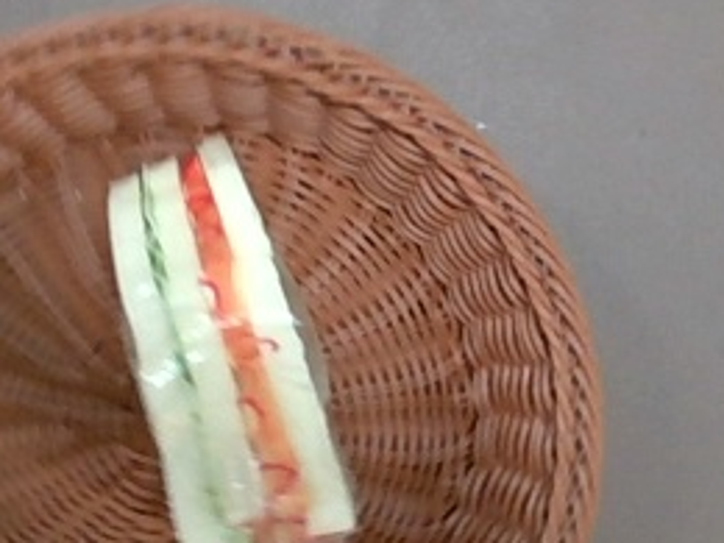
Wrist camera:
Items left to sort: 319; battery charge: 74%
How far back from the lens is the spot at <499, 232> (mm)? Digits only.
356

What's the depth to the spot at <126, 380> (mm)? Digits only.
394

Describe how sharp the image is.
The image is somewhat blurry and lacks fine detail.

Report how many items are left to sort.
There are 319 items left to sort.

the sandwich @ <224, 366> or the spot at <622, 316> nearer to camera
sandwich @ <224, 366>

Range to the spot at <547, 29> (mm)? Digits only.
410

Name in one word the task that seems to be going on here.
Picking

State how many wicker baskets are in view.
There is one wicker basket in view.

